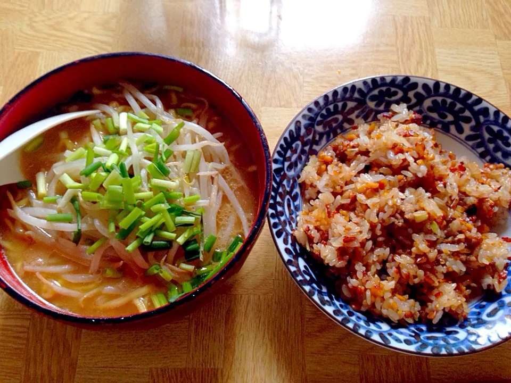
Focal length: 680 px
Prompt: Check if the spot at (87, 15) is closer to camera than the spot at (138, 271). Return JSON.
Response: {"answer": false}

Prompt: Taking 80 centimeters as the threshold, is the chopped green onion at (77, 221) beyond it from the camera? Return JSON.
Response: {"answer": false}

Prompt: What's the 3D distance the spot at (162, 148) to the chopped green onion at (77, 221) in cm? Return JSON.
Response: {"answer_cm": 7.5}

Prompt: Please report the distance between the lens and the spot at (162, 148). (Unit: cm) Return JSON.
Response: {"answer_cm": 47.2}

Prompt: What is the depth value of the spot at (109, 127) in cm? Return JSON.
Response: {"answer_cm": 48.7}

